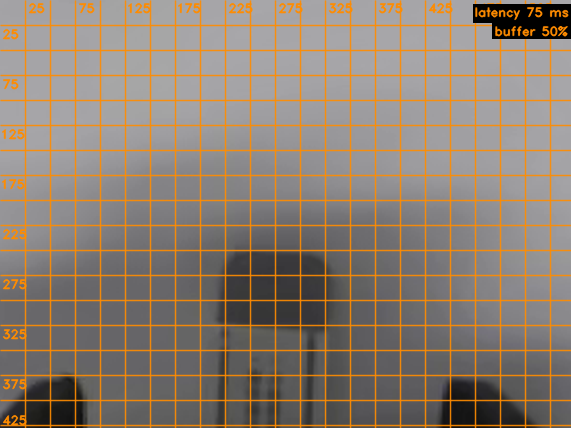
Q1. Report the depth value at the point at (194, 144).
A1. ~14.5 centimetres.

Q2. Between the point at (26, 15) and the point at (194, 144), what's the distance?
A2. ~3.0 centimetres.

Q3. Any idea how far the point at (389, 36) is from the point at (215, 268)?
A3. ~4.1 centimetres.

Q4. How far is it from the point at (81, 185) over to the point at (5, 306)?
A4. ~2.1 centimetres.

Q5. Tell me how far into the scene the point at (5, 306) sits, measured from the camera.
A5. ~14.8 centimetres.

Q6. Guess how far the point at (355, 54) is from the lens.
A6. ~14.4 centimetres.

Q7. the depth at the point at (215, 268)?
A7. ~14.7 centimetres.

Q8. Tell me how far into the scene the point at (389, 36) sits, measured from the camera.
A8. ~14.4 centimetres.

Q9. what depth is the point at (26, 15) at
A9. ~14.3 centimetres.

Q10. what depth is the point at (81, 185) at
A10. ~14.6 centimetres.

